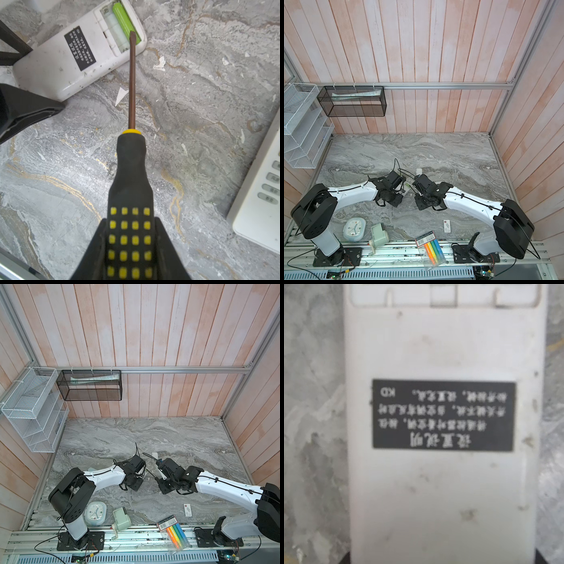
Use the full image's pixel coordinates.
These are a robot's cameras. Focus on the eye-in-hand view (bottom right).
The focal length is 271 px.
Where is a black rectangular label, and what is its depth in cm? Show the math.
Location: (443, 414)
Opposite edges: (372, 413), (514, 417)
Size in pixels = √((514 - 372)² + (417 - 413)²) = 142 px
Real size ≈ 3.7 cm
Depth = focal length × real size / size in pixels = 271 × 3.7 / 142 = 7.1 cm
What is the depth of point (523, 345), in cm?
6.8
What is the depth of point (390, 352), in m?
0.069
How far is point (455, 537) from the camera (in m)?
0.073
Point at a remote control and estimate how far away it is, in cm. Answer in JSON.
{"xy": [440, 495], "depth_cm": 7.2}
